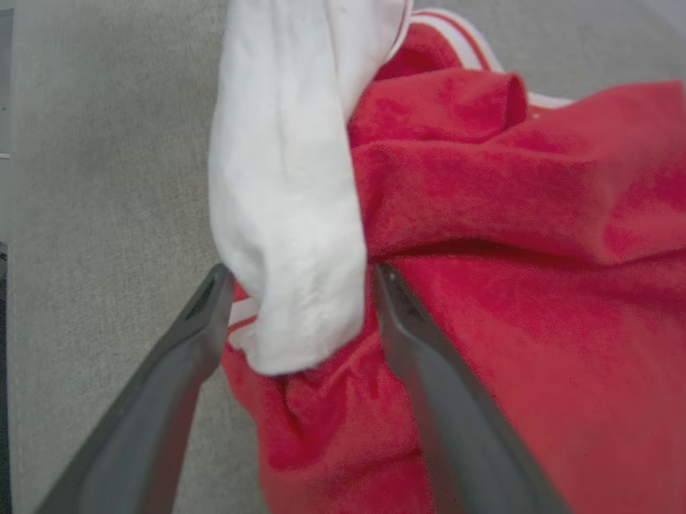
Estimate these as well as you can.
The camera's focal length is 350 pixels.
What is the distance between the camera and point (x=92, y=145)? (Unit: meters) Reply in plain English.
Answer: The z-distance from the camera to point (x=92, y=145) is 0.157 m.
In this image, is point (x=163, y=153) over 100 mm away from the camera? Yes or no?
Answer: Yes.
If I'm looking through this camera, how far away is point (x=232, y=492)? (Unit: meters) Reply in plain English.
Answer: The camera sees point (x=232, y=492) at a depth of 0.111 m.
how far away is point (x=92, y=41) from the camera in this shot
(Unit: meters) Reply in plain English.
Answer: Point (x=92, y=41) has a depth from the camera of 0.184 m.
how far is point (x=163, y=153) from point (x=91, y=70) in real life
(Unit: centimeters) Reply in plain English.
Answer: As the crow flies, point (x=91, y=70) to point (x=163, y=153) is 8.0 cm.
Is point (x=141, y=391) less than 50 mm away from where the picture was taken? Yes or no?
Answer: No.
